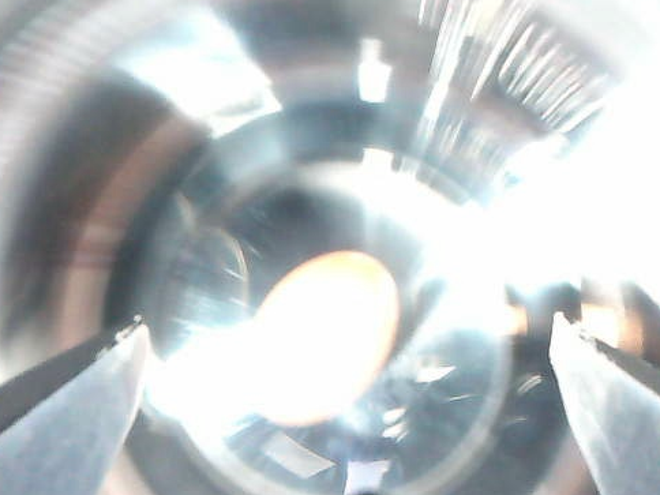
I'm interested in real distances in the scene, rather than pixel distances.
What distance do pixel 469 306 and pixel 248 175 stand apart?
10.9 centimetres

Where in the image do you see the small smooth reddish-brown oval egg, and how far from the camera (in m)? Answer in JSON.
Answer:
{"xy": [326, 333], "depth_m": 0.260}

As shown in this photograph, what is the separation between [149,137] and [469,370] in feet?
0.515

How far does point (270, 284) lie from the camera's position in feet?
0.865

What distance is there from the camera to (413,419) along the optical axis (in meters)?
0.255

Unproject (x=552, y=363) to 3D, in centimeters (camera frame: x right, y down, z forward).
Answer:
(4.5, 2.4, 12.4)

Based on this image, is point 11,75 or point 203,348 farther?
point 203,348

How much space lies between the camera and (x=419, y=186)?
0.264 metres

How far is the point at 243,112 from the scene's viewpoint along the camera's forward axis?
0.244 meters

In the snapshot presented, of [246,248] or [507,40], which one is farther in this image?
[246,248]

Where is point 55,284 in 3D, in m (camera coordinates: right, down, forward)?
(-0.093, 0.012, 0.216)

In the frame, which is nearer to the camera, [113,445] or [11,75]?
[113,445]

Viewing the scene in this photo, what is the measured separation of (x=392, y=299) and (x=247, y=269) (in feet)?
0.206

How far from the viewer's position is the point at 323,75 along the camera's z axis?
24.4 centimetres

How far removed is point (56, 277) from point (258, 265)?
79 millimetres

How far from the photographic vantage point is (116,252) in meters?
0.240

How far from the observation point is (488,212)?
0.842ft

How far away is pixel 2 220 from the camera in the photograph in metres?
0.189
